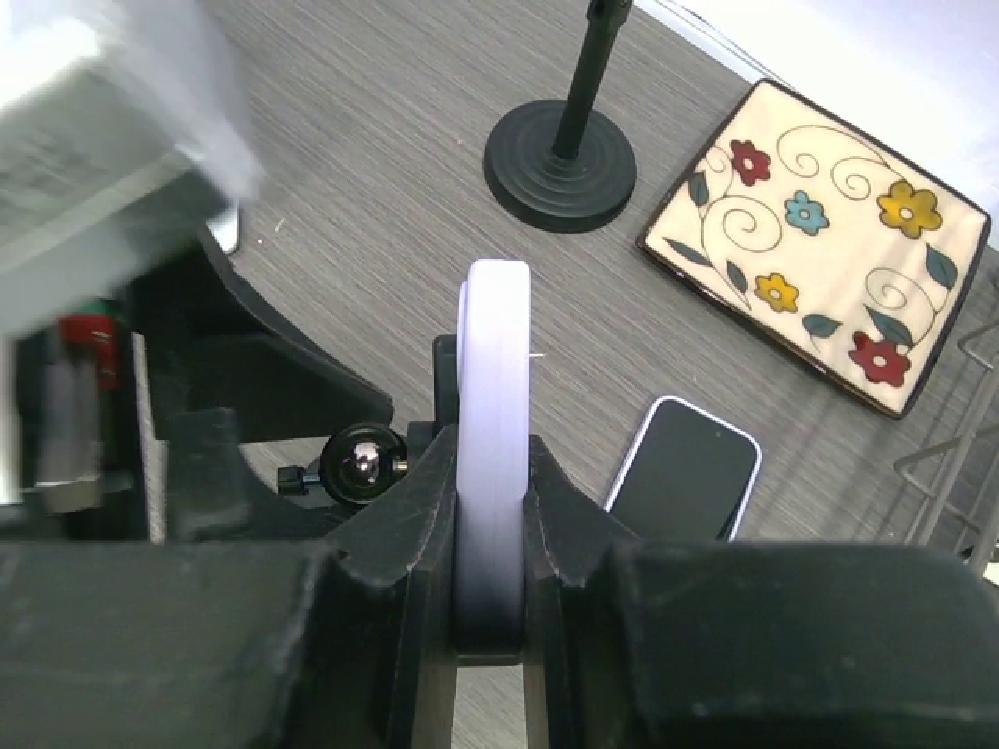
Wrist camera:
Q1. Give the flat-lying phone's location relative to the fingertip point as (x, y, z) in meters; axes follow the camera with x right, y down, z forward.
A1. 0.110, 0.052, 0.215

